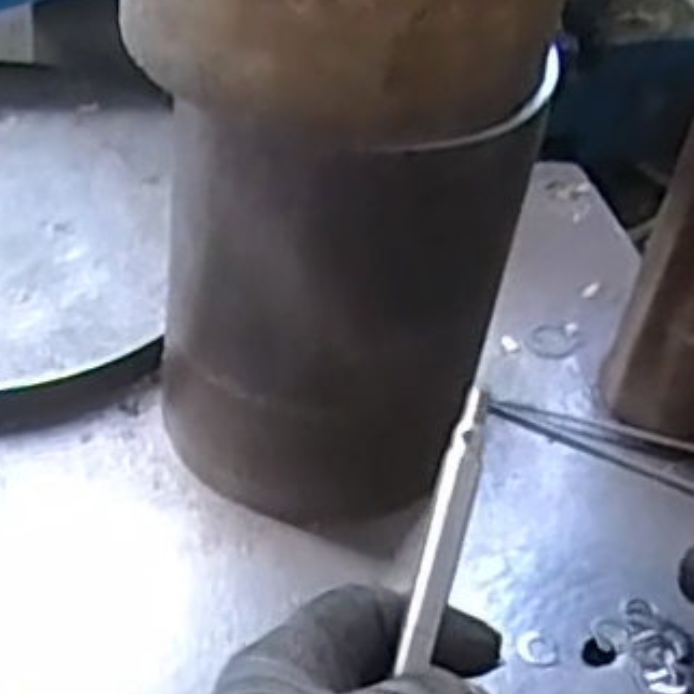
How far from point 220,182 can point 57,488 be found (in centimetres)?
16.4

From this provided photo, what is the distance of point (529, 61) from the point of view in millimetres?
416

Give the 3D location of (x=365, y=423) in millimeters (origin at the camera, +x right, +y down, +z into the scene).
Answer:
(7, 29, 490)

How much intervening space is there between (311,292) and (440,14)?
0.364 feet

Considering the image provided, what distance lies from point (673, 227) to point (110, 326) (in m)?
0.242

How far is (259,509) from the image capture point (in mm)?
524

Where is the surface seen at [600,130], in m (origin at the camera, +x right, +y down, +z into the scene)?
(0.184, -0.158, 0.973)

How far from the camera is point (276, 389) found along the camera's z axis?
478mm

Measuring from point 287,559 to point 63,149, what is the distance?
270 millimetres

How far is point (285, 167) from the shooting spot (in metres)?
0.417

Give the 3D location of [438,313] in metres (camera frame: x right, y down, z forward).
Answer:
(0.034, -0.013, 0.495)

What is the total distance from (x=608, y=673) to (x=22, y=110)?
419mm

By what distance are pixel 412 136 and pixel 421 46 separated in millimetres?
31

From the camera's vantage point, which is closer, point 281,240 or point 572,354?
point 281,240

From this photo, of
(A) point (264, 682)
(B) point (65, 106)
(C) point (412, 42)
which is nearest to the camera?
(A) point (264, 682)

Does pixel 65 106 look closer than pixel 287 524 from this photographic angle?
No

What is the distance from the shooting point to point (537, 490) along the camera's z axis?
1.837 feet

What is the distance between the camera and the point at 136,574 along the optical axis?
1.642ft

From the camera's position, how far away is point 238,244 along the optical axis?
449 millimetres

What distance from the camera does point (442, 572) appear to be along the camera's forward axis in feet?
1.266

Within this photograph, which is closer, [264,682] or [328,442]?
[264,682]

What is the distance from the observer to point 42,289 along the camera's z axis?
0.581 metres

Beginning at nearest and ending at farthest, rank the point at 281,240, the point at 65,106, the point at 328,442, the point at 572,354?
1. the point at 281,240
2. the point at 328,442
3. the point at 572,354
4. the point at 65,106
